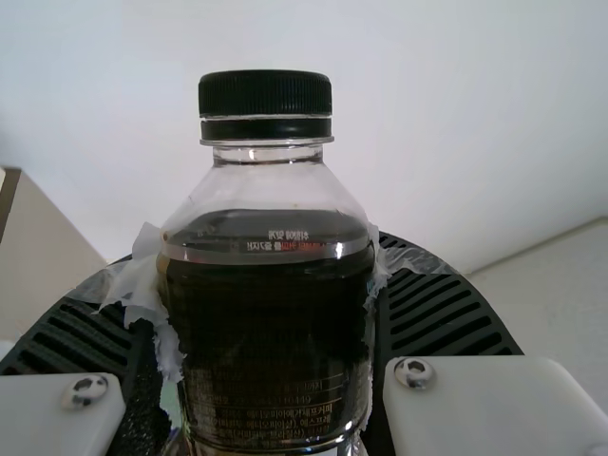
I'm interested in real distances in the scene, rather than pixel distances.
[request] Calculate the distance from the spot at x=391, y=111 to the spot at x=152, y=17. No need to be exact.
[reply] It comes to 32 cm.
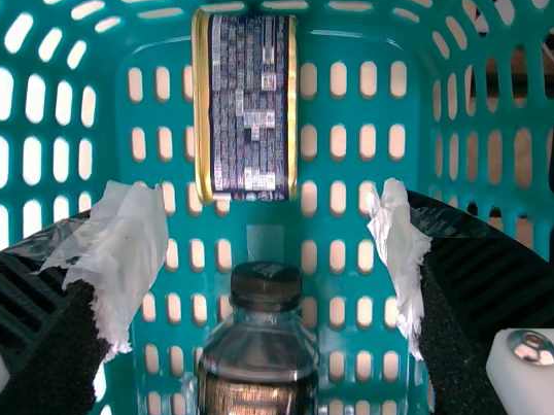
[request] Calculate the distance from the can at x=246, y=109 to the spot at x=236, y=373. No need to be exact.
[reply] It comes to 13 cm.
